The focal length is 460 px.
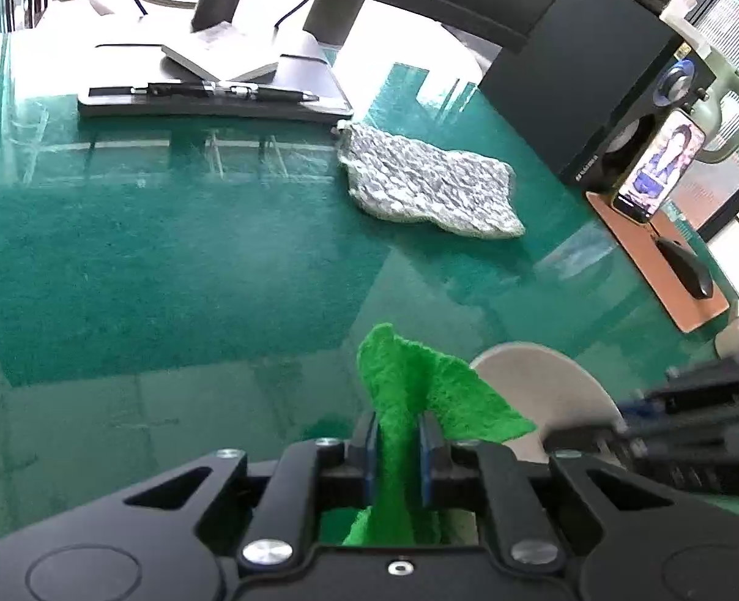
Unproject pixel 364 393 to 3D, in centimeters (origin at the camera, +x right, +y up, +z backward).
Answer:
(-0.3, -4.7, -22.7)

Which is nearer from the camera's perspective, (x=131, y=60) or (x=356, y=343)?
(x=356, y=343)

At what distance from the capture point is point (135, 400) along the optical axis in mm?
178

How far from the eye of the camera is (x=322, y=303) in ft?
0.822

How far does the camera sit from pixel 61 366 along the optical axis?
0.170 meters

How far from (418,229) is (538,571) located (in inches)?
11.30

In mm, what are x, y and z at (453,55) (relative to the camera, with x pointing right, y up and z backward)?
(129, 396, -649)

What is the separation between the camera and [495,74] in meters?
0.550

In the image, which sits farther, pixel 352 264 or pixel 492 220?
pixel 492 220

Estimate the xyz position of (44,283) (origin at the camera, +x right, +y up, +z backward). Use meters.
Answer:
(-0.165, 0.010, -0.187)

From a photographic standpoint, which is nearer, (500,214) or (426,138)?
(500,214)

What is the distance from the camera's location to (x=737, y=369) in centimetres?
17.1

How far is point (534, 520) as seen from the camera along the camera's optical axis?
0.211 ft

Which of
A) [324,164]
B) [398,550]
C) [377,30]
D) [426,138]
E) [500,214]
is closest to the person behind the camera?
[398,550]

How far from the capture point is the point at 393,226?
0.314 meters

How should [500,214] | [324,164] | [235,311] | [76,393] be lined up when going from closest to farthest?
[76,393], [235,311], [324,164], [500,214]

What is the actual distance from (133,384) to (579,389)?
0.214 metres

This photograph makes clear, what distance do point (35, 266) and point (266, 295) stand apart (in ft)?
0.427

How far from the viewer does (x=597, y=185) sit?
50.9 cm

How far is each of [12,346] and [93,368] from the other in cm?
4.5

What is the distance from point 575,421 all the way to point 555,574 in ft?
0.584

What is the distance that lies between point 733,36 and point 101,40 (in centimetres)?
202.5

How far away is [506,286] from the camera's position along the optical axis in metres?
0.326
